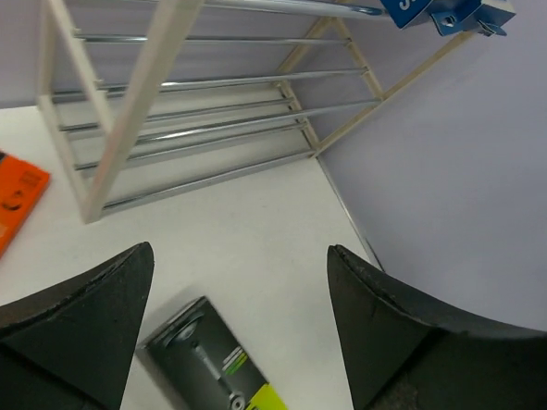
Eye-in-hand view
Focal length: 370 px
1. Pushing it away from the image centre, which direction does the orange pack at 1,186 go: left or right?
left
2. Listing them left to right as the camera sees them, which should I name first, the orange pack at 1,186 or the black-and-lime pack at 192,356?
the orange pack
